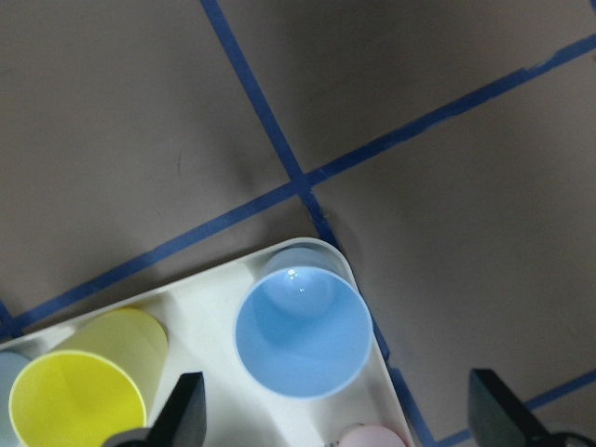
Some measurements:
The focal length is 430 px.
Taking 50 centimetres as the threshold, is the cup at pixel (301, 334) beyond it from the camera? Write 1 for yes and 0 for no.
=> 0
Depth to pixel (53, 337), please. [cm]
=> Roughly 31.5 centimetres from the viewpoint.
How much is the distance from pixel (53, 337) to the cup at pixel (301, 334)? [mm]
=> Estimated: 181 millimetres.
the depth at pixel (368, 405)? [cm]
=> The depth is 33.6 centimetres.
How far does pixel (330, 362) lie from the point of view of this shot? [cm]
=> It's about 26.8 centimetres away.
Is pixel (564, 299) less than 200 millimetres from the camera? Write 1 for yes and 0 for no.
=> 0
